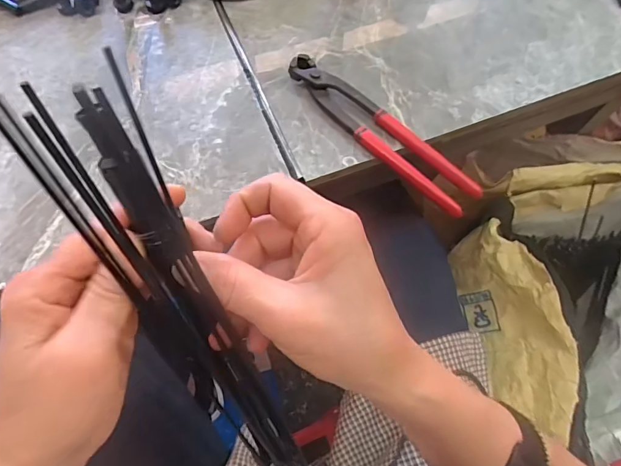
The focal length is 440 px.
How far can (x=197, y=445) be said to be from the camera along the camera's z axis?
1.490 ft

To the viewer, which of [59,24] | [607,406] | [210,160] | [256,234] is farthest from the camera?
[607,406]

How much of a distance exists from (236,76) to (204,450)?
0.376 metres

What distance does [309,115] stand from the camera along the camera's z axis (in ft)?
1.308

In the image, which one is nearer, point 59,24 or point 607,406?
point 59,24

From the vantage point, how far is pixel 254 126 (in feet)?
1.288

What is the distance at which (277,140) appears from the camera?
38.8 cm

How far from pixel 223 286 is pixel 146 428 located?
310 mm

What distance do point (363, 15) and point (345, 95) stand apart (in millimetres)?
111

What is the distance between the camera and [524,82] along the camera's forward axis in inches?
16.39

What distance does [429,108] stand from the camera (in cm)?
40.5

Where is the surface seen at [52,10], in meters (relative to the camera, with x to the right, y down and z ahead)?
(-0.252, -0.218, 0.431)

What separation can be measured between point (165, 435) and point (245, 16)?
43.0 cm

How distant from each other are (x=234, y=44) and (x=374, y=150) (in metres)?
0.178

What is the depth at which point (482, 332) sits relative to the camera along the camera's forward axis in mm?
546

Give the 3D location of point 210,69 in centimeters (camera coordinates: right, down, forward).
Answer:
(-9.4, -15.5, 41.6)

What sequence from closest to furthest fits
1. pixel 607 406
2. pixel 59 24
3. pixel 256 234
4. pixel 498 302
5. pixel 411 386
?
1. pixel 411 386
2. pixel 256 234
3. pixel 59 24
4. pixel 498 302
5. pixel 607 406

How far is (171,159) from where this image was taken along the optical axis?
38.1 centimetres

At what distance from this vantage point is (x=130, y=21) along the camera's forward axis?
1.424 ft

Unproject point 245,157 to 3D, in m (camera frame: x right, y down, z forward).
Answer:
(-0.056, -0.066, 0.380)

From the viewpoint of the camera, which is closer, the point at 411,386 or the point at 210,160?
the point at 411,386

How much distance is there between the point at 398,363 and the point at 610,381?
58.6 centimetres
